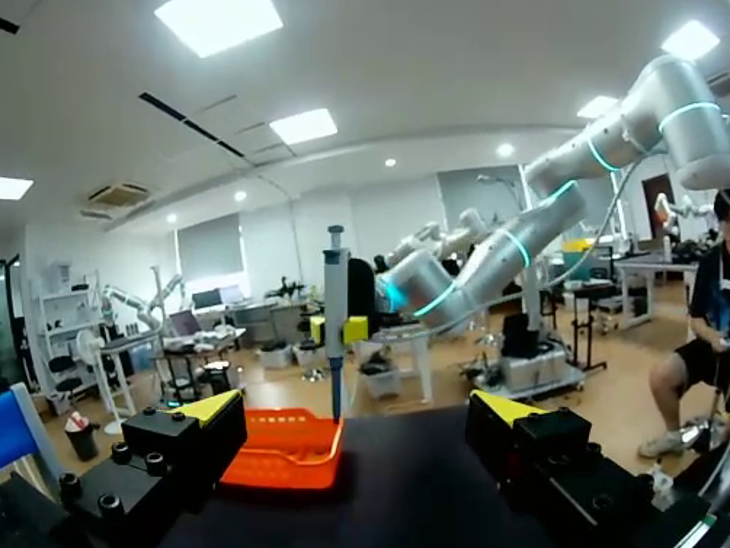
- viewer distance to point 317,188: 5.06 m
- camera-to-pipette at 335,303 distance: 0.33 m
- point 112,226 z-depth: 3.77 m
- point-to-point distance point 564,95–point 112,226: 6.58 m
- 3D dist point 317,188 to point 277,205: 0.78 m
